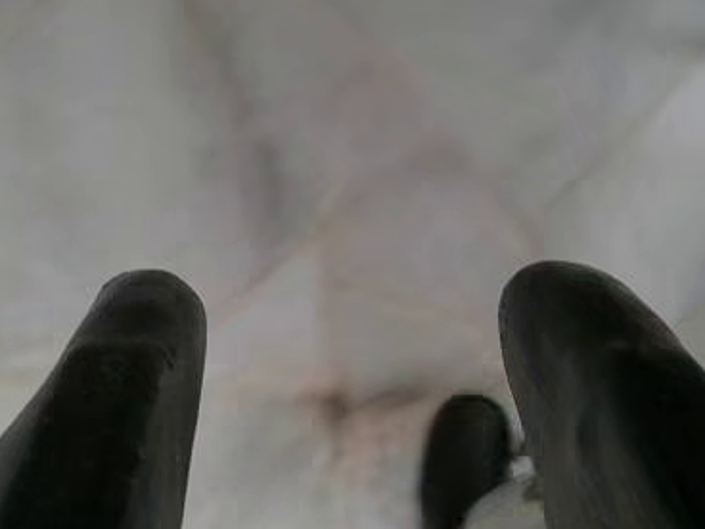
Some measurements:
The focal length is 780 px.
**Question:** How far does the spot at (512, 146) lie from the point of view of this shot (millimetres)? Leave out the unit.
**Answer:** 672

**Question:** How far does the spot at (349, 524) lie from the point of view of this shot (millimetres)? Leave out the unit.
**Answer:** 636

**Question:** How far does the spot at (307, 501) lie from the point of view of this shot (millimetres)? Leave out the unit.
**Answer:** 636

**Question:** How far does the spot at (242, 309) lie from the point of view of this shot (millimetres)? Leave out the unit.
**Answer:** 647

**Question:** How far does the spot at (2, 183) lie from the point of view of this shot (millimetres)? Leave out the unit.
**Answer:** 651

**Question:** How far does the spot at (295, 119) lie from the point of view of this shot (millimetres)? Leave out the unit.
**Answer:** 665

